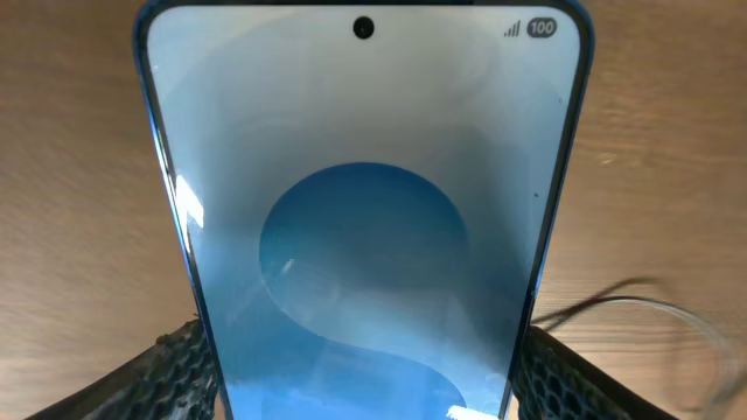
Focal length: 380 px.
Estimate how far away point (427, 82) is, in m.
0.07
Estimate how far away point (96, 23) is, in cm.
17.2
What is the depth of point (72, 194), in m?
0.19
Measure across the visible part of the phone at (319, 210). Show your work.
Actual size ~ 7.9 cm
Opposite edges: (173, 210), (554, 210)
Size in the image = 554 - 173 = 381 px
